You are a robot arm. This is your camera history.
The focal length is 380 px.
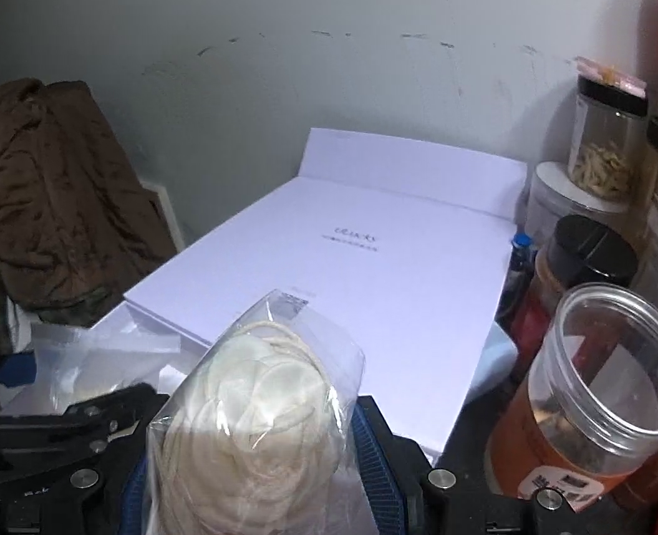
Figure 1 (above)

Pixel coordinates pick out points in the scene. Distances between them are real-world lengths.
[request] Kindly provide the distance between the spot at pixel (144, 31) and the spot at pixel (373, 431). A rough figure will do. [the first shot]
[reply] about 67 cm
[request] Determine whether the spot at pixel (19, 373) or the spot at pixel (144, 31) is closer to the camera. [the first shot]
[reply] the spot at pixel (19, 373)
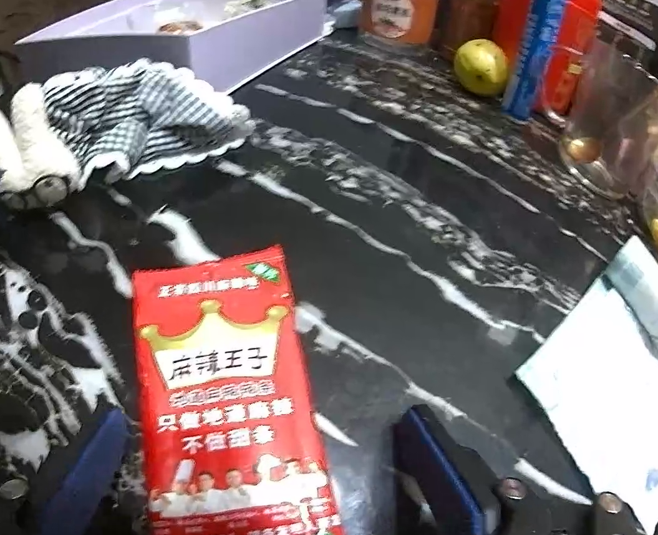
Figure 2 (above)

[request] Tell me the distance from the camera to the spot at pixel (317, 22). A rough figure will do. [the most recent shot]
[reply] about 34 cm
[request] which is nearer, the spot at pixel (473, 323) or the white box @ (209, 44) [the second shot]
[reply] the spot at pixel (473, 323)
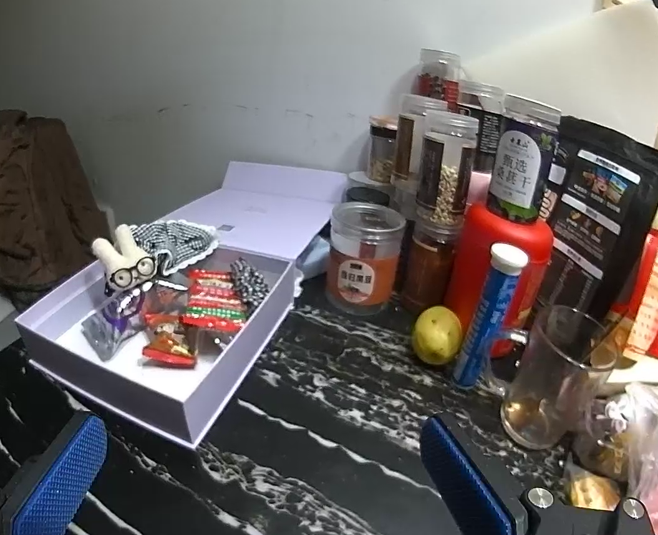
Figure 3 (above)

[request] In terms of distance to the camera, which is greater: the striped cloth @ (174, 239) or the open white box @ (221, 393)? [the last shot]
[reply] the striped cloth
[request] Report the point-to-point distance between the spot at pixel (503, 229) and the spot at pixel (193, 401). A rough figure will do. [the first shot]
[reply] about 27 cm
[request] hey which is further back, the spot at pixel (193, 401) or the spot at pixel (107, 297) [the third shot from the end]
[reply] the spot at pixel (107, 297)
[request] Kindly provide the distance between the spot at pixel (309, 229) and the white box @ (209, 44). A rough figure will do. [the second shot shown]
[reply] about 15 cm
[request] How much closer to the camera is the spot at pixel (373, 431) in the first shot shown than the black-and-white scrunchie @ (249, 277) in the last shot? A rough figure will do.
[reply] 29 cm
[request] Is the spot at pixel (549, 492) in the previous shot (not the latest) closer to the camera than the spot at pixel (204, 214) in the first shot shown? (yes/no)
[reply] yes
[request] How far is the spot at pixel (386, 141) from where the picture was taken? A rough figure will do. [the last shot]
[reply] about 53 cm
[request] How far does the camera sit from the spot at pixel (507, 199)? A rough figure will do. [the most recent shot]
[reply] about 34 cm
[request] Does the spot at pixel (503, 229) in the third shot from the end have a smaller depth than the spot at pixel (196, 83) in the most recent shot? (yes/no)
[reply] yes
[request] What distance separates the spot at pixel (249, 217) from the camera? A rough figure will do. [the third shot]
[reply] about 52 cm
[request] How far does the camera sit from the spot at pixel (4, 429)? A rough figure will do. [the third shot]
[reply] about 23 cm
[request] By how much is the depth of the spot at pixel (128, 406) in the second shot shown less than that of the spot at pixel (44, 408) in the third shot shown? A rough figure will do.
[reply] 16 cm
